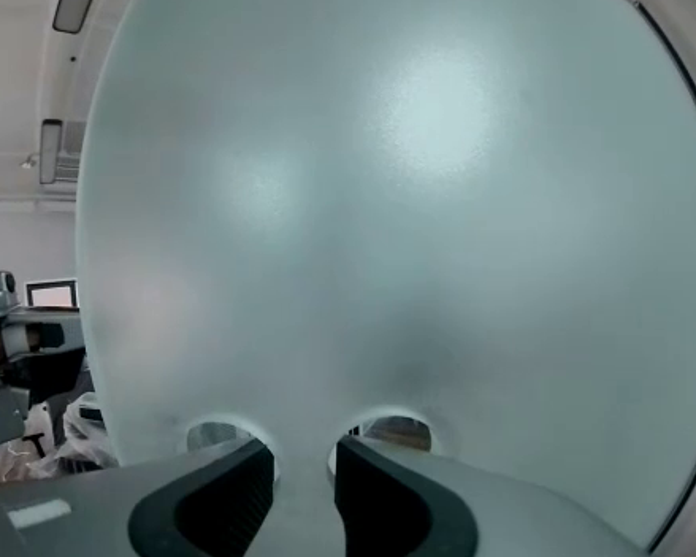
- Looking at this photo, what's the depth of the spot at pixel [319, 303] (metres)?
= 0.12
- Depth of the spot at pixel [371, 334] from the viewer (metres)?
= 0.13
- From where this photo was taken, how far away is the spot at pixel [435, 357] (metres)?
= 0.13
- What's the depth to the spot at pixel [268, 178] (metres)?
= 0.13
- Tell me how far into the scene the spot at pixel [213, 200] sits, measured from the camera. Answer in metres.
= 0.12
